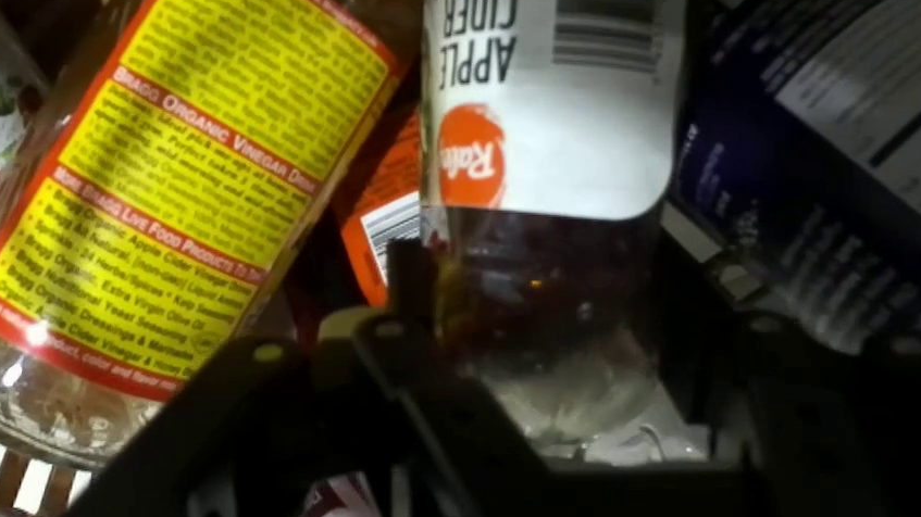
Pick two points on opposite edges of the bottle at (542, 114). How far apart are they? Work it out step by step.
True size: about 4.7 cm
Endpoints: (420, 104), (675, 126)
Size in the image = sqrt((675 - 420)^2 + (126 - 104)^2) = 256 px
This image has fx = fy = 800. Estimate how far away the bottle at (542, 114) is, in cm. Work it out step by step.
Depth = focal length * true size / size in the image = 800 * 4.7 / 256 = 14.7 cm
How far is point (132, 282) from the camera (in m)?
0.162
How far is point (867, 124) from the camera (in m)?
0.159
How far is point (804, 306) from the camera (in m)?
0.178
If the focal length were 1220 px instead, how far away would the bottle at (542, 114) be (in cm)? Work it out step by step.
Depth = focal length * true size / size in the image = 1220 * 4.7 / 256 = 22.4 cm
